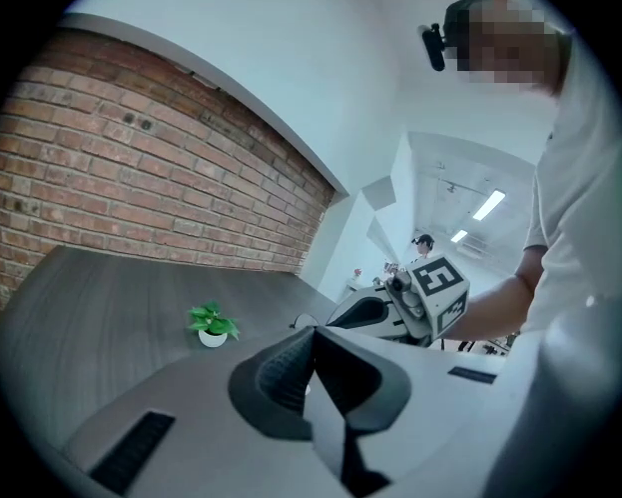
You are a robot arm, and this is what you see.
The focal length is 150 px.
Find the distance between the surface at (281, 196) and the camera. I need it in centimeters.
75.3 cm
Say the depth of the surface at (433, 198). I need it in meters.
2.812 m
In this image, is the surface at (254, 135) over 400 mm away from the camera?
Yes
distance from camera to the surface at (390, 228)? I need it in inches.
79.0 in
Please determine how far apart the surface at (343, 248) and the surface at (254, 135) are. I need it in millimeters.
858 mm
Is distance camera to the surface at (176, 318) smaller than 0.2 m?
No
